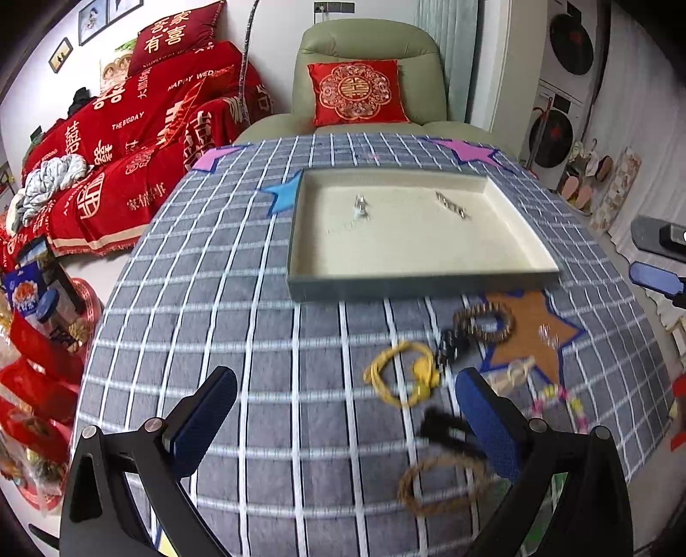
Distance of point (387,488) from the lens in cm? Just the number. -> 13.8
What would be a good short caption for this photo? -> A robot gripper reaches over a living room table holding a shallow tray and scattered hair ties and bracelets.
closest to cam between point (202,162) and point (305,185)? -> point (305,185)
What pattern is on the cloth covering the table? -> Grey and white checks with coloured stars
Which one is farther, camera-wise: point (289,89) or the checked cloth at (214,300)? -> point (289,89)
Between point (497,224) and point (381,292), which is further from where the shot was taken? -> point (497,224)
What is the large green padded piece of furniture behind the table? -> It is an armchair.
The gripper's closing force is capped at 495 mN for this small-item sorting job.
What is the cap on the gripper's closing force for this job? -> The closing force is capped at 495 mN.
